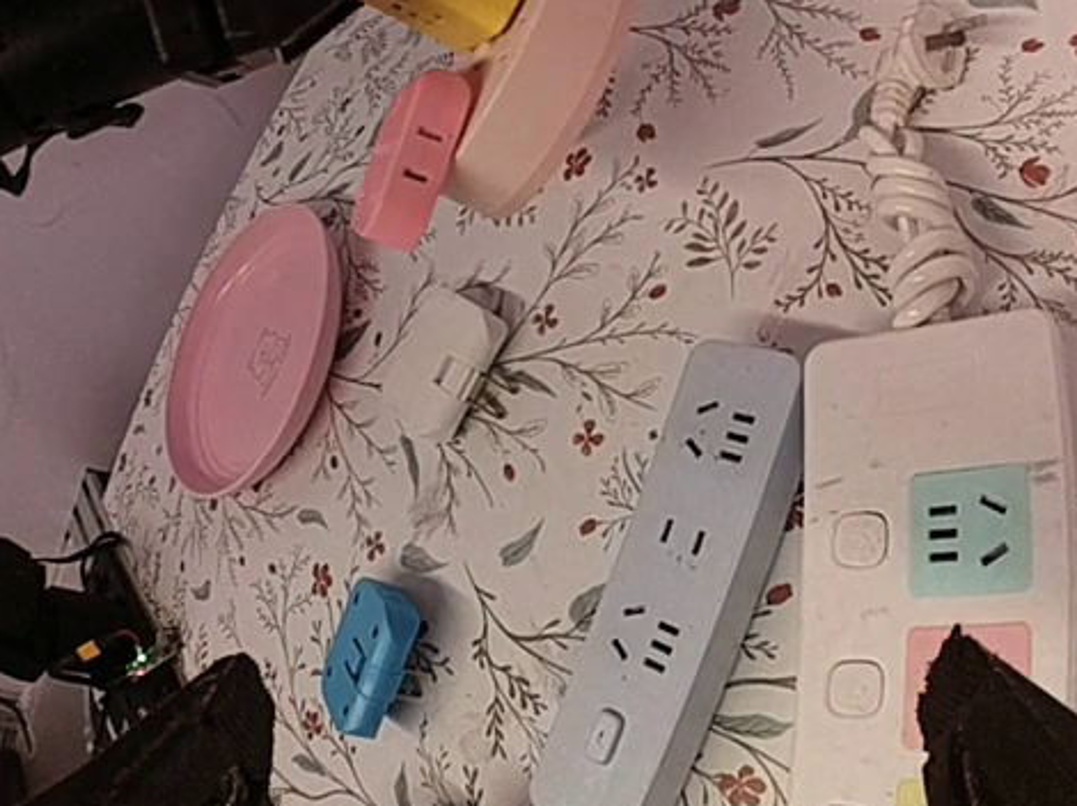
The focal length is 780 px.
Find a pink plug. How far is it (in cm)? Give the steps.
Location: (409, 156)
Edge pixels: (380, 245), (446, 69)
Size in pixels = √((446 - 380)² + (245 - 69)²) = 188 px
True size ≈ 5.6 cm
Depth = focal length · true size / size in pixels = 780 · 5.6 / 188 = 23.2 cm
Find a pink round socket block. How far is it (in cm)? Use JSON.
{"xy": [539, 81], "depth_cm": 21.6}
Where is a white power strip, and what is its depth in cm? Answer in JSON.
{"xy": [940, 562], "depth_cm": 18.5}
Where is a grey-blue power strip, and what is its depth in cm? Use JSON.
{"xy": [677, 585], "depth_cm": 23.2}
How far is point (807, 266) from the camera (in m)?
0.277
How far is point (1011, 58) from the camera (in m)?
0.253
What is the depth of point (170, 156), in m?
0.640
